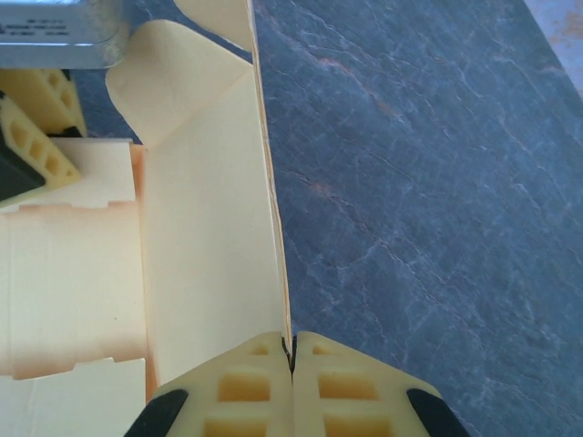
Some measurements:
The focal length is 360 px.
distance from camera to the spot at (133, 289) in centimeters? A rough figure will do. around 22 centimeters
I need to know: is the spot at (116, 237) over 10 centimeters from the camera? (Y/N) Y
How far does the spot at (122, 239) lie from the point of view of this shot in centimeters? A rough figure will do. around 22 centimeters
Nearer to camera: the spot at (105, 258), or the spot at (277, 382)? the spot at (277, 382)
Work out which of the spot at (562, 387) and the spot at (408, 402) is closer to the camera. the spot at (408, 402)
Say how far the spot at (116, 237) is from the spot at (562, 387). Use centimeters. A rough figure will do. around 38 centimeters
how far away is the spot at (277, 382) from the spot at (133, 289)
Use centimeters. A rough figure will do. around 18 centimeters
